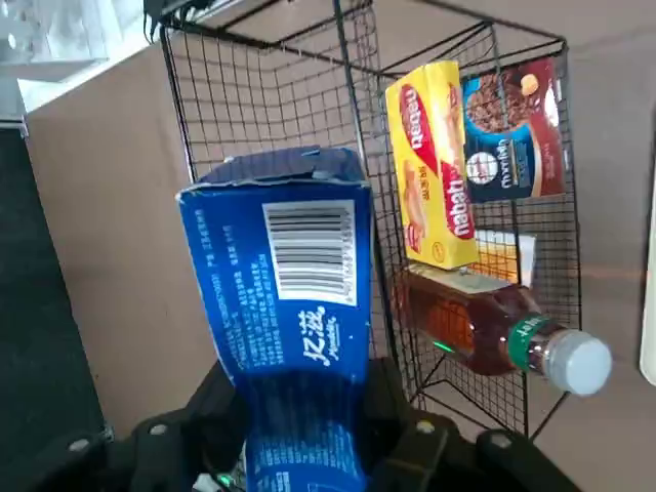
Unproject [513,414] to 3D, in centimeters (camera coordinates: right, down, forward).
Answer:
(28.9, 26.1, 62.4)

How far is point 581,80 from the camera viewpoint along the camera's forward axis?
47.9cm

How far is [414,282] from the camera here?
0.41 metres

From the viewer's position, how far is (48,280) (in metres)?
1.38

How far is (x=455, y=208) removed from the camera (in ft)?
1.25

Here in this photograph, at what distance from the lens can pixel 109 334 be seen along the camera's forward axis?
132.6 centimetres

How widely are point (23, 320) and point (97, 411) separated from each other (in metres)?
0.45

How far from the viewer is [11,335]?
4.284 feet

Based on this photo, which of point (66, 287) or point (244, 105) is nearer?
point (244, 105)

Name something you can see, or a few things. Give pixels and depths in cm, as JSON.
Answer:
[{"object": "yellow-and-red box", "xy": [436, 173], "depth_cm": 38.7}]

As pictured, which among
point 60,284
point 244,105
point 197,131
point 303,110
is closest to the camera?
point 303,110

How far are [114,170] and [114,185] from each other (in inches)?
1.61

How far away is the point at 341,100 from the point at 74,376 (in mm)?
1433

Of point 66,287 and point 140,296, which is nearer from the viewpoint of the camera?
point 140,296

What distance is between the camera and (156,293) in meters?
1.11

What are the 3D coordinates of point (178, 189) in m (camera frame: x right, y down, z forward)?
(-0.365, -0.146, 0.947)

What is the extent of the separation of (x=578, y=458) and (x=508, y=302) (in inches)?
17.43

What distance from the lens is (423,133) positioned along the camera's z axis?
0.39m
